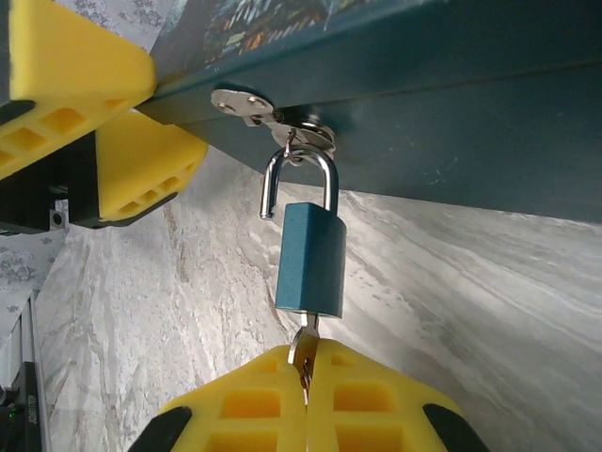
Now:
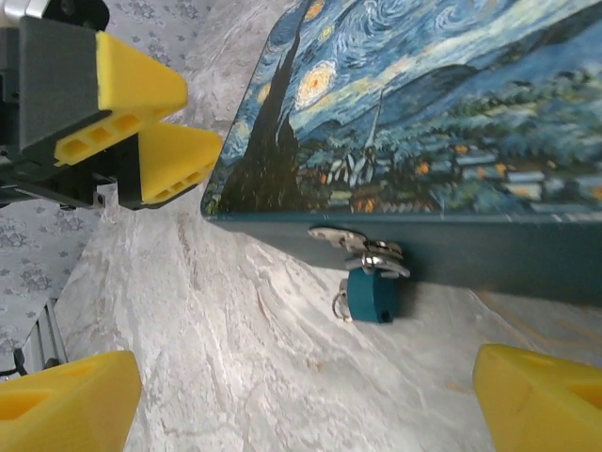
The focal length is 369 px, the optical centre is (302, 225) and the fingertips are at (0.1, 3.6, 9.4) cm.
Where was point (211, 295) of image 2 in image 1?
[202, 289]
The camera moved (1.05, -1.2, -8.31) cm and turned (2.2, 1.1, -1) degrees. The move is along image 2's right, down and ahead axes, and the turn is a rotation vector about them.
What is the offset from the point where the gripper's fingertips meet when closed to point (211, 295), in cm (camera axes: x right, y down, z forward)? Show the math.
Match in image 1: (202, 289)
Lens distortion: small
Corrected for the turn = (202, 289) rotated by (-2.2, -1.1, 1) degrees = (192, 302)
Shift in x = 192 - 211 = -19 px
Pixels from centre = 192 - 302 = -110 px
Depth = (focal length * move right - pixels from centre * move ahead) / shift = (369 * 1.05 - (-110) * (-8.31)) / (-19) = (387.45 - 914.1) / (-19) = -526.65 / (-19) = 27.7 cm
Right of the camera = (x - centre x) * depth / focal length = (211 - 302) * 27.7 / 369 = -6.8 cm
Down from the camera = (y - centre y) * depth / focal length = (295 - 225) * 27.7 / 369 = 5.3 cm
From the fingertips = (right, down, depth) - fingertips = (-6.8, 5.3, 27.7) - (0.1, 3.6, 9.4) = (-6.9, 1.7, 18.3) cm
Between the fingers? no
